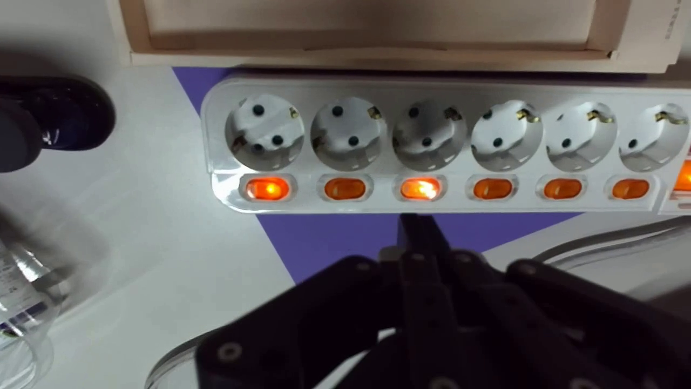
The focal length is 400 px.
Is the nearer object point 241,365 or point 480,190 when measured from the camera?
point 241,365

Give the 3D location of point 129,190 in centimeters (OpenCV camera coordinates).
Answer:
(-13.5, -0.4, 24.6)

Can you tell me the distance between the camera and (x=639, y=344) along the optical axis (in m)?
0.096

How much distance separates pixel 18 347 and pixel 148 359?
3.25 inches

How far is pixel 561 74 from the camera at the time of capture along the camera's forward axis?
222 millimetres

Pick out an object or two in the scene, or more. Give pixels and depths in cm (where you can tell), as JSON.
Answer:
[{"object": "extension cord", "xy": [356, 208]}, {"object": "end switch", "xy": [266, 188], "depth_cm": 21.2}]

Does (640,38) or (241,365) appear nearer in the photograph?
(241,365)

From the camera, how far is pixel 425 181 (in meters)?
0.218

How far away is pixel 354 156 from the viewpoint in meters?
0.218

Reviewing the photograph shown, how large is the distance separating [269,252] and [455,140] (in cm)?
14.4

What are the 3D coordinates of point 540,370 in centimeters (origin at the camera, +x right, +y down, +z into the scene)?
(3.6, 3.3, 7.5)

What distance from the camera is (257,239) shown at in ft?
0.880

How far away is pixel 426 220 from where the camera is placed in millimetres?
160

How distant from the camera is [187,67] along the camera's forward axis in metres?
0.217

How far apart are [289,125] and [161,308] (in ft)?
0.568

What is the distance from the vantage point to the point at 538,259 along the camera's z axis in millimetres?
294

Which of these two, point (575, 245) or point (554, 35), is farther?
point (575, 245)

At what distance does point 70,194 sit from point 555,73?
296 mm
